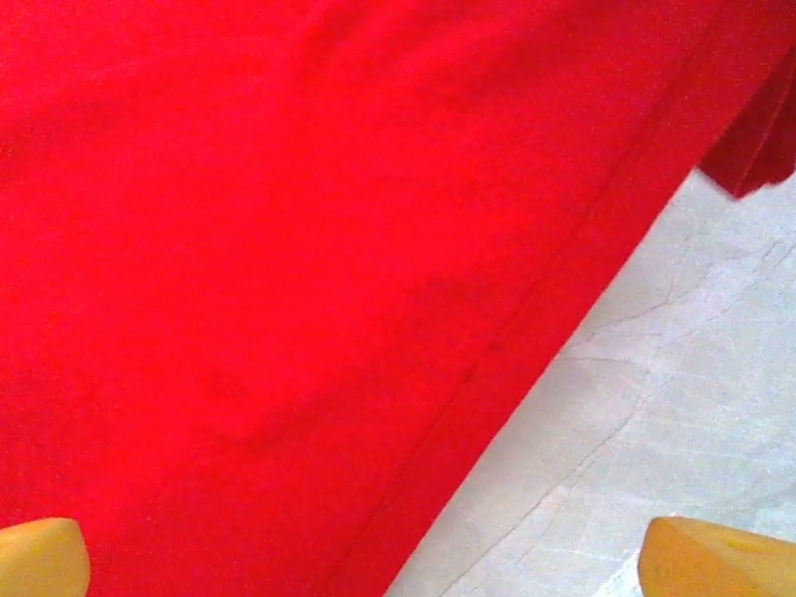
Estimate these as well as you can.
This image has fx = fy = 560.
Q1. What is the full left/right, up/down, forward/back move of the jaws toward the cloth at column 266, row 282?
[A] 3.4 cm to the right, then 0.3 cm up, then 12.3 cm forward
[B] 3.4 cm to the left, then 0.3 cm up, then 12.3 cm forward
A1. B

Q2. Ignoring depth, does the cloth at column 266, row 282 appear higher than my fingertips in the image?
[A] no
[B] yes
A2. B

